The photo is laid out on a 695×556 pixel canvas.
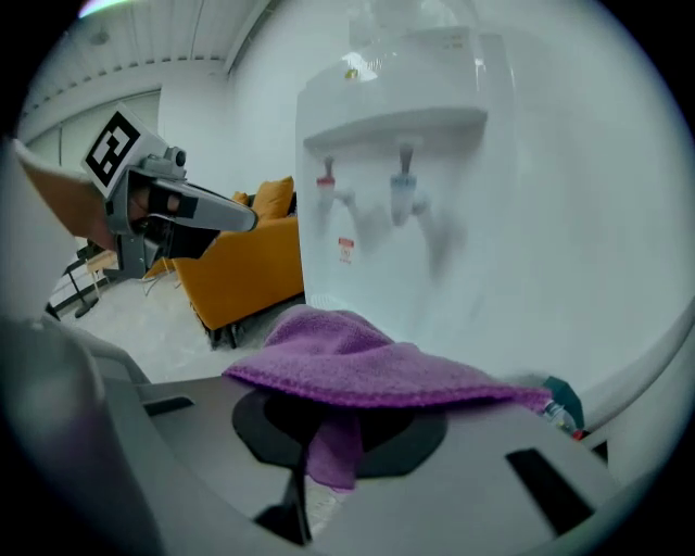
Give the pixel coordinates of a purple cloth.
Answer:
(369,364)

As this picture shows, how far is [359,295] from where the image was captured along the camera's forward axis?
1.062ft

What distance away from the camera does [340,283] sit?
0.352 metres

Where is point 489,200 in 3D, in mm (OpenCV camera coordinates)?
(151, -82, 134)

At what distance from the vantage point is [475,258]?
0.164m

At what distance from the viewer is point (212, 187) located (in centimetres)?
178.9

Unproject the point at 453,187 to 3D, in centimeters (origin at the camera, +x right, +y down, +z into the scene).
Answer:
(12.1, -10.3, 15.6)

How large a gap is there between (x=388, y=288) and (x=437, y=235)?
0.118m

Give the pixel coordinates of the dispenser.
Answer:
(396, 119)

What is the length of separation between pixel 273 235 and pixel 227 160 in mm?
2350

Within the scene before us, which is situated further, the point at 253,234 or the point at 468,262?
the point at 253,234

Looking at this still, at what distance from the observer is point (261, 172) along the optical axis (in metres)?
1.184

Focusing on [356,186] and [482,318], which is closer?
[482,318]

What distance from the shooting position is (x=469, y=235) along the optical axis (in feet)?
0.530

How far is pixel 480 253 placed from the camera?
6.23 inches

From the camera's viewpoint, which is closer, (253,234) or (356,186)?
(356,186)

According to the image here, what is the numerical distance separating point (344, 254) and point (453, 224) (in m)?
0.196

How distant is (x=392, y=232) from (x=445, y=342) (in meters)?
0.190

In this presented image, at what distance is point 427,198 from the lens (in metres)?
0.182
